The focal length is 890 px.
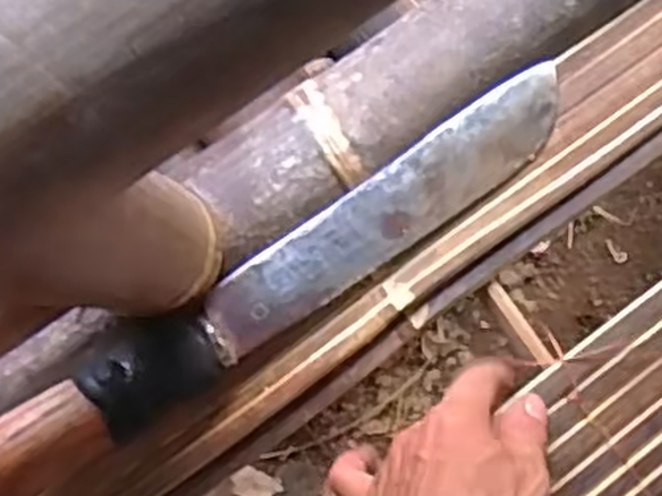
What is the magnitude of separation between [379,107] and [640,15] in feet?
0.499

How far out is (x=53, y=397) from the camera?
40.5 centimetres

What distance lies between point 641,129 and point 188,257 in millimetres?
237

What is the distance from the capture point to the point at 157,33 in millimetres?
192

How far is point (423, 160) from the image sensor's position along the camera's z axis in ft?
1.435

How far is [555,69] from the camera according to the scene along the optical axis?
449 mm

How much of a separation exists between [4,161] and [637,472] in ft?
1.133

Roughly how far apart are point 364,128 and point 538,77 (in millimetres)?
95

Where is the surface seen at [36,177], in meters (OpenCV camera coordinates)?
(-0.061, -0.015, 0.197)

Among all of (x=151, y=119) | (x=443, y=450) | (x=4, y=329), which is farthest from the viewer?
(x=443, y=450)

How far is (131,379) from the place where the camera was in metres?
0.402

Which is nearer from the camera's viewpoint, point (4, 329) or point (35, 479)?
point (4, 329)

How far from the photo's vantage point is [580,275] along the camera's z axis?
2.554ft

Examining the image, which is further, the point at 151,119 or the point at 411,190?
the point at 411,190

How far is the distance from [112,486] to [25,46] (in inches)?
11.07

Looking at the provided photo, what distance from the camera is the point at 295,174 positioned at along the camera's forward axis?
0.434m

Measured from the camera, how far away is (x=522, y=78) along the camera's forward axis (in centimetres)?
44.7

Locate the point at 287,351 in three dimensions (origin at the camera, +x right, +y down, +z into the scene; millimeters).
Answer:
(-20, 50, 436)

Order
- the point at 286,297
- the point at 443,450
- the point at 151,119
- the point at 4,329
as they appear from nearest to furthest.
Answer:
the point at 151,119, the point at 4,329, the point at 443,450, the point at 286,297

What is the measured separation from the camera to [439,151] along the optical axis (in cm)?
43.9

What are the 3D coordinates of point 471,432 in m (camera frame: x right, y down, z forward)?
(0.061, 0.080, 0.381)

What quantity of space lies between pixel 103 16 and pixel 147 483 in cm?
28.3
